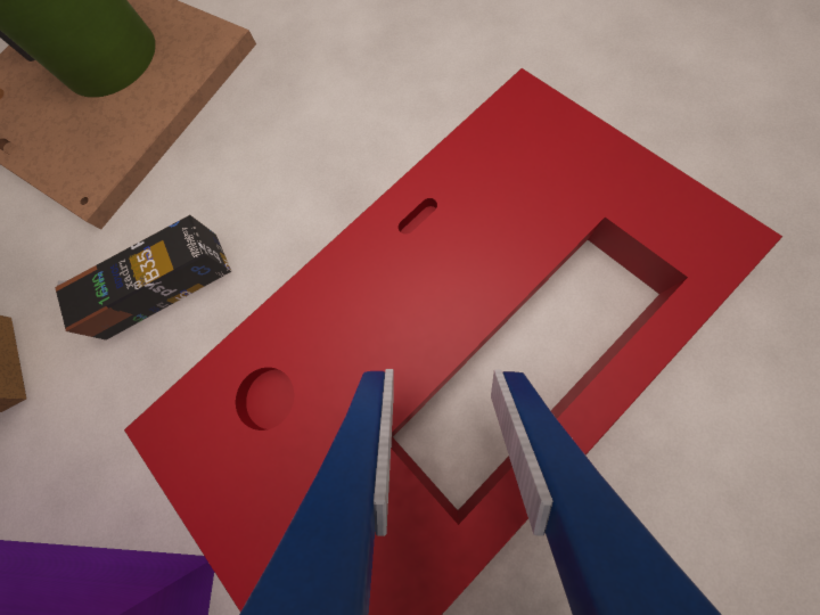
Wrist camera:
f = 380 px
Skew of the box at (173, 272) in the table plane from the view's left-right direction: 29 degrees
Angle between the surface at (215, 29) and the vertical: 90 degrees
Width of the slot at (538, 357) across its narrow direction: 33 mm
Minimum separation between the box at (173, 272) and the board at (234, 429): 32 mm
